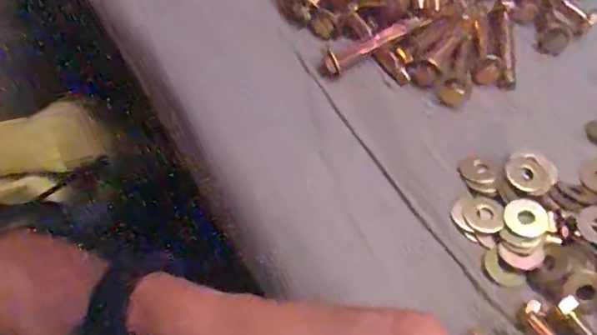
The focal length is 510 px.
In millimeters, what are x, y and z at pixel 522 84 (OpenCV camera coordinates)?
(138, -51, 316)

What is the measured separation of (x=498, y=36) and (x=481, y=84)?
38 mm

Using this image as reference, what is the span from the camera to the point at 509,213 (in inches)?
10.44

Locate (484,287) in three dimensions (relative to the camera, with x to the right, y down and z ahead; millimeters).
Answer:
(91, 59, 250)

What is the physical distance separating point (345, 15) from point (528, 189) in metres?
0.155

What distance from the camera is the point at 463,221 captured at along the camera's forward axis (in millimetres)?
267

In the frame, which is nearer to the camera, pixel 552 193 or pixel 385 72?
pixel 552 193

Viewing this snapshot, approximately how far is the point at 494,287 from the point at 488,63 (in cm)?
13.8

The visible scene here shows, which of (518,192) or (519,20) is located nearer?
(518,192)

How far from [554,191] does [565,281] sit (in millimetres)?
53

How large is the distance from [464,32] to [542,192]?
0.116 m

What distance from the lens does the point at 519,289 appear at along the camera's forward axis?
0.812 feet

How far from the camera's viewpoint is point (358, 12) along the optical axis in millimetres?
330

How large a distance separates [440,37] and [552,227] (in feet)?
0.449

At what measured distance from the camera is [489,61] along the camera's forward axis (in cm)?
31.2

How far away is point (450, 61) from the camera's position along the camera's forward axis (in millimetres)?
318

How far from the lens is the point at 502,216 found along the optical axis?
26.5 cm

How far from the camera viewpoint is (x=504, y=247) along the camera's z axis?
0.847ft

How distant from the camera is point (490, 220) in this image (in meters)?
0.265

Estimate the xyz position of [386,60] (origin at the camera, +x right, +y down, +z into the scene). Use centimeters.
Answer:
(5.4, -6.6, 31.6)
